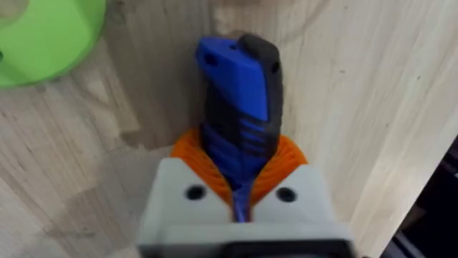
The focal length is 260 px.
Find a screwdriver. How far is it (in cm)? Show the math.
Pixel: (240, 122)
Edge pixels: (200, 130), (280, 125)
Size in pixels = √((280 − 200)² + (130 − 125)²) = 80 px
Actual size ≈ 5.1 cm
Depth = focal length × actual size / size in pixels = 260 × 5.1 / 80 = 16.6 cm
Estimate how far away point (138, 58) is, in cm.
14.4
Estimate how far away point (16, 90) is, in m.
0.133
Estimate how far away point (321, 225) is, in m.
0.117
